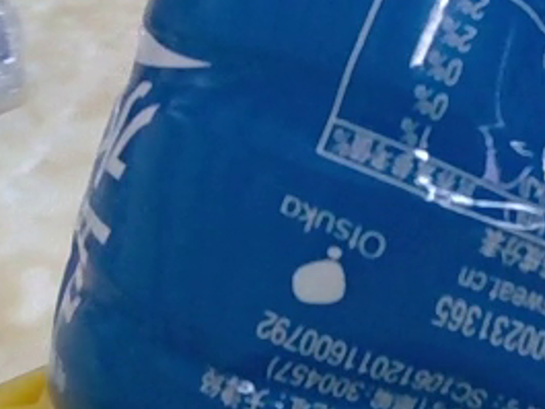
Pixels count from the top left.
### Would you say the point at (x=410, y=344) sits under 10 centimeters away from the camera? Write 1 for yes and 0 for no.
1

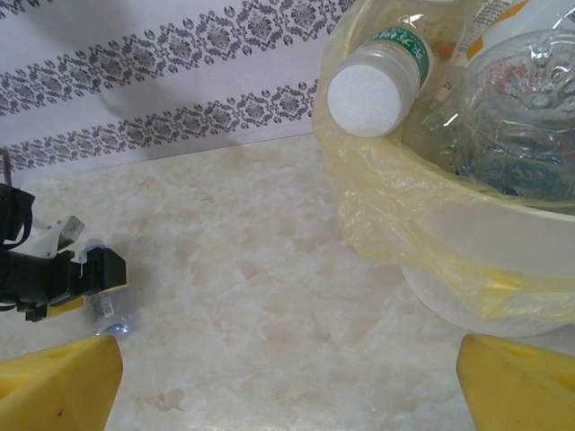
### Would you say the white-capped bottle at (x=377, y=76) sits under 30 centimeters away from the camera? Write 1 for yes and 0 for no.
1

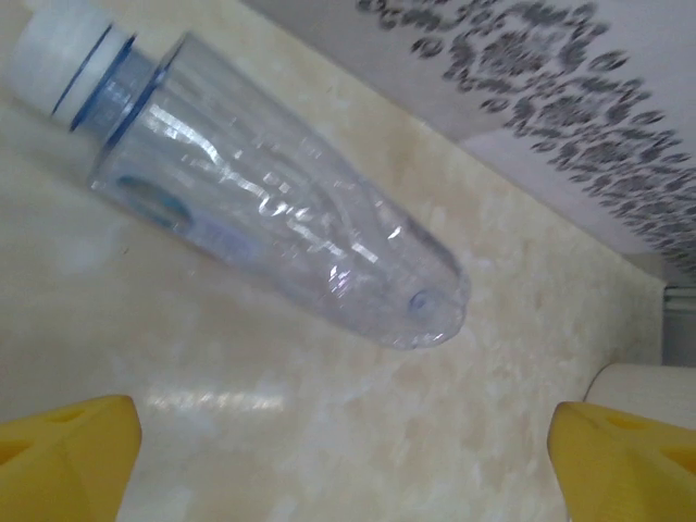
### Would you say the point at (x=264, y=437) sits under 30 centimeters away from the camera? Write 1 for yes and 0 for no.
1

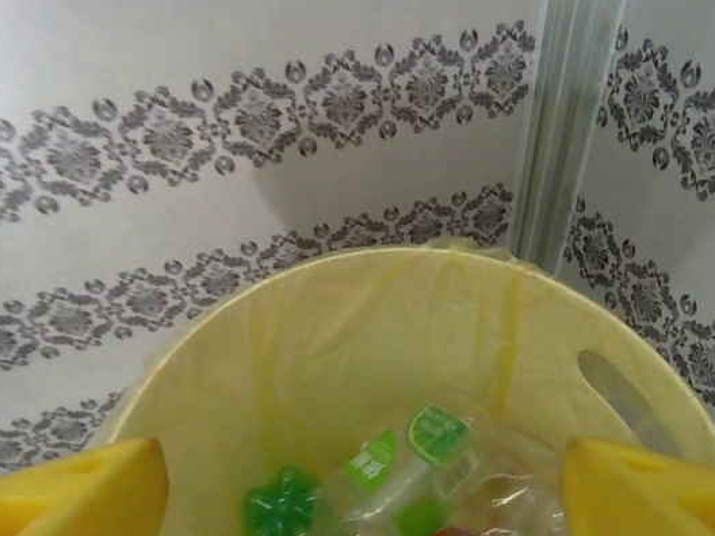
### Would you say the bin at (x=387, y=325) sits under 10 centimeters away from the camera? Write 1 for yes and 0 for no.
0

